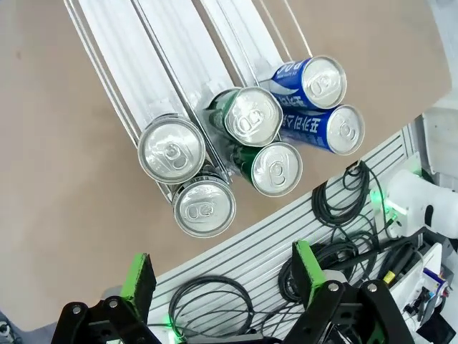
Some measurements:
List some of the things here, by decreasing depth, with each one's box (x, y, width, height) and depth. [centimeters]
1. blue soda can: [281, 105, 84, 51]; 23.8 cm
2. green soda can: [229, 142, 74, 55]; 23.1 cm
3. blue soda can: [260, 56, 87, 54]; 22.0 cm
4. green soda can: [207, 87, 76, 60]; 21.2 cm

